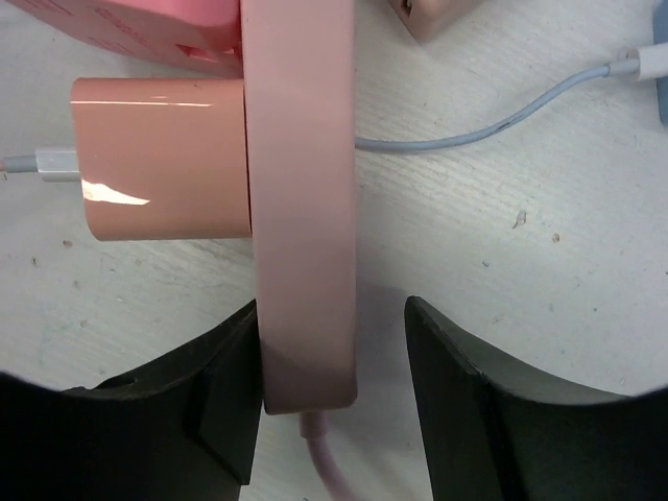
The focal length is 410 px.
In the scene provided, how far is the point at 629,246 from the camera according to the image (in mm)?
149

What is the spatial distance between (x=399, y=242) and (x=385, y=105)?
0.160 ft

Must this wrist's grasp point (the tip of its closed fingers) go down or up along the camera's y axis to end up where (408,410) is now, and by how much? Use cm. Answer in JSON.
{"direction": "down", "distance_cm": 4.3}

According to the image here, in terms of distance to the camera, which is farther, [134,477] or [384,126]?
[384,126]

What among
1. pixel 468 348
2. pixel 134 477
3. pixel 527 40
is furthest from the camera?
pixel 527 40

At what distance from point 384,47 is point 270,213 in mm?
79

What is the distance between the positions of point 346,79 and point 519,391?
7.7 cm

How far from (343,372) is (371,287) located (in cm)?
4.5

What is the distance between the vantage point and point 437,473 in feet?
0.337

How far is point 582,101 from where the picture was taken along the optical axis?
0.467ft

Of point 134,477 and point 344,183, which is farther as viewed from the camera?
point 344,183

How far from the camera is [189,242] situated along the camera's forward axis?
154mm

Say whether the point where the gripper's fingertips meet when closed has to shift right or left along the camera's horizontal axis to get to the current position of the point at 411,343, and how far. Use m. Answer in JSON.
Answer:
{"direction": "right", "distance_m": 0.024}

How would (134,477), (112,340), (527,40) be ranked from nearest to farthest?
(134,477)
(527,40)
(112,340)

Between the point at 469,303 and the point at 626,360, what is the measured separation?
6.5 cm

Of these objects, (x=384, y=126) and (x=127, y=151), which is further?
(x=384, y=126)

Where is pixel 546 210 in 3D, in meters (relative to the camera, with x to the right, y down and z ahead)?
(0.074, -0.017, 0.148)

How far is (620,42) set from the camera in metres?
0.139

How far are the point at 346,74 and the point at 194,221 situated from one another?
5.2cm

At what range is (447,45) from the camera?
0.141m

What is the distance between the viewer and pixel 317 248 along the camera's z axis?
10.8cm

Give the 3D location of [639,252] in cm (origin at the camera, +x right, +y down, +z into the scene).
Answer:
(10.9, -0.2, 14.9)

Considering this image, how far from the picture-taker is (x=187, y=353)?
92 millimetres

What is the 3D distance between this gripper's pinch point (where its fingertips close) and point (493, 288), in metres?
0.058

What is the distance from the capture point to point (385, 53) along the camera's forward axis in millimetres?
142

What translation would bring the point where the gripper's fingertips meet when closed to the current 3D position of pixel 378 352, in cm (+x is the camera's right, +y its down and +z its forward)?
(1.5, 1.9, 0.9)

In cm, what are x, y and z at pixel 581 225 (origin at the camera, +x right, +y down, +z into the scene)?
(8.7, -1.1, 14.9)
